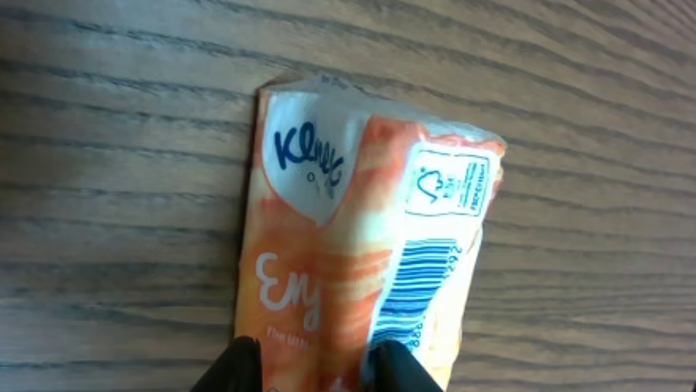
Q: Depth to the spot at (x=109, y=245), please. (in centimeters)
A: 10.6 centimeters
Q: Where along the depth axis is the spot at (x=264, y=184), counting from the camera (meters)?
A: 0.104 meters
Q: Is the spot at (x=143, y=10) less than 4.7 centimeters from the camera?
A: no
